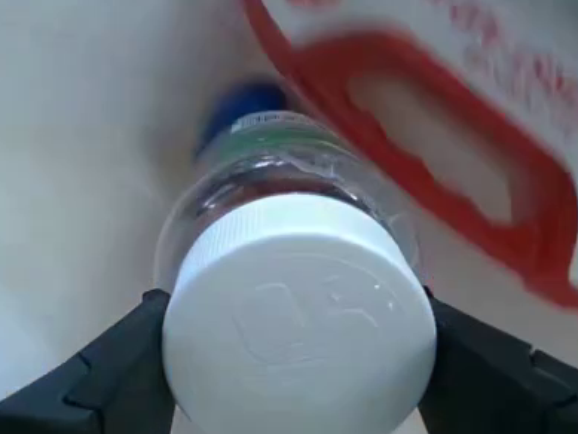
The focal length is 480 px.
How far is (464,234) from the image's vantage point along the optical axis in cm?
23.2

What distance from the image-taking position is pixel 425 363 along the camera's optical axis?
3.51 inches

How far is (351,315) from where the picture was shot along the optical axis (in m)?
0.084

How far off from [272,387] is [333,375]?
0.037ft

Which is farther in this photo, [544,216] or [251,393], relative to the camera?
[544,216]

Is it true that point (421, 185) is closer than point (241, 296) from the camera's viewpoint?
No

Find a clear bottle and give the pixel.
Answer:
(287, 280)

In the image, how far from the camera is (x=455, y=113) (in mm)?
216

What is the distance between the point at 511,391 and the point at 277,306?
0.122 ft

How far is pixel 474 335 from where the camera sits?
0.083 metres

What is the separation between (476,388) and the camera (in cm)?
7.6

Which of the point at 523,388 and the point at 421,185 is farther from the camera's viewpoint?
the point at 421,185

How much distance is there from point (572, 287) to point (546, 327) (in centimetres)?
8.6

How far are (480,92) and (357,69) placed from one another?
0.178ft

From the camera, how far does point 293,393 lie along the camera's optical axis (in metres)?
0.087

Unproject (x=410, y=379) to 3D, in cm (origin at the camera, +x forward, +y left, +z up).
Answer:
(8.9, -2.2, -3.0)

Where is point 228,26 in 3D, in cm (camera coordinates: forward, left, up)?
(25.3, 3.2, 10.0)

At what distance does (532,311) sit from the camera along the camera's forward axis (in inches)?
11.18
